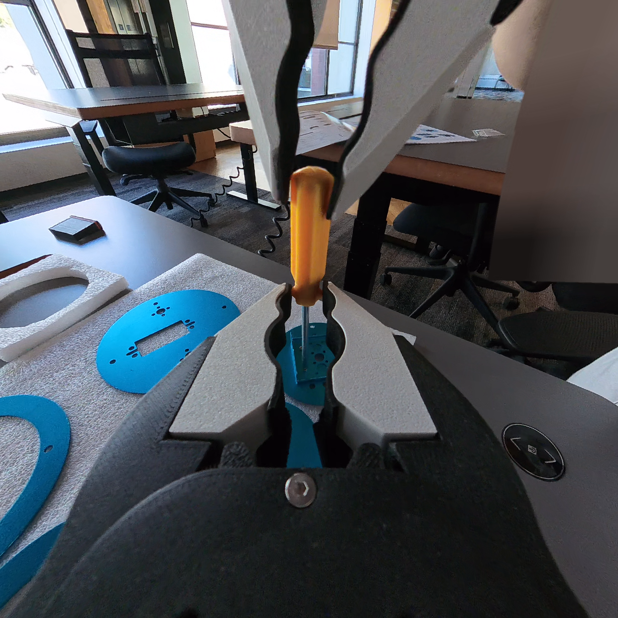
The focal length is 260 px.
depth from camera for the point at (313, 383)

20 centimetres

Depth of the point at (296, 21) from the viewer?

6 centimetres

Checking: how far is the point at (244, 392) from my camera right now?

7 centimetres

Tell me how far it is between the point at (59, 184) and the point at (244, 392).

346 centimetres

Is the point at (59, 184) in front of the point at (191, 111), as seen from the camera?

no

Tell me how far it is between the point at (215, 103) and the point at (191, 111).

13 centimetres

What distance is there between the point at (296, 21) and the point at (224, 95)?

164 centimetres

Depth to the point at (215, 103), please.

124 centimetres

